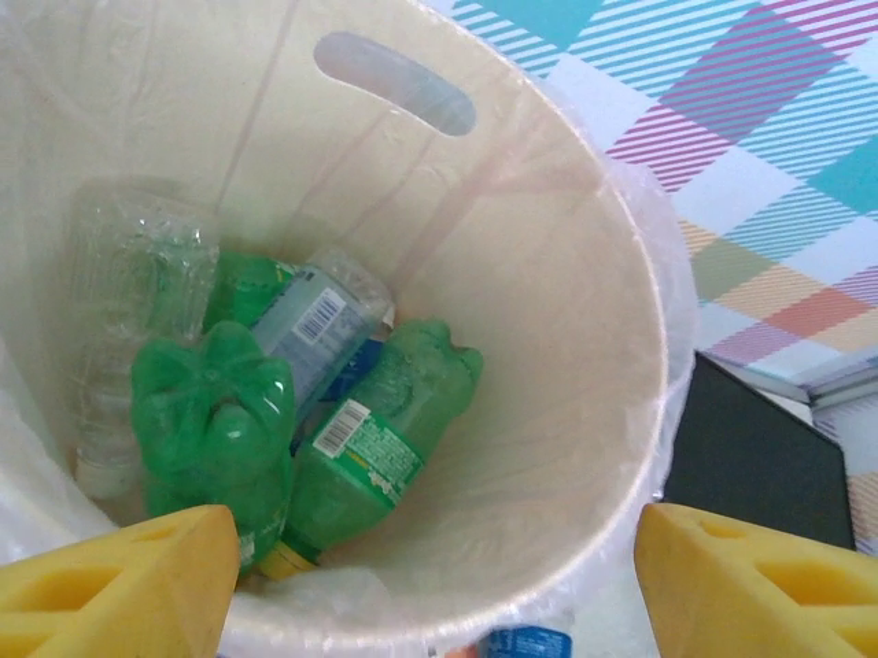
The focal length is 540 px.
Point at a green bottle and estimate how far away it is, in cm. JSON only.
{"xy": [358, 465], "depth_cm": 26.8}
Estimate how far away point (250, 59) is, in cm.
25.5
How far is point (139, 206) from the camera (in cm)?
26.1
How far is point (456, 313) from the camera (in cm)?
36.2
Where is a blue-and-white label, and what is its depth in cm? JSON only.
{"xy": [538, 636], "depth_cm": 39.6}
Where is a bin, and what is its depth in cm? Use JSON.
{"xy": [361, 126], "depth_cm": 30.5}
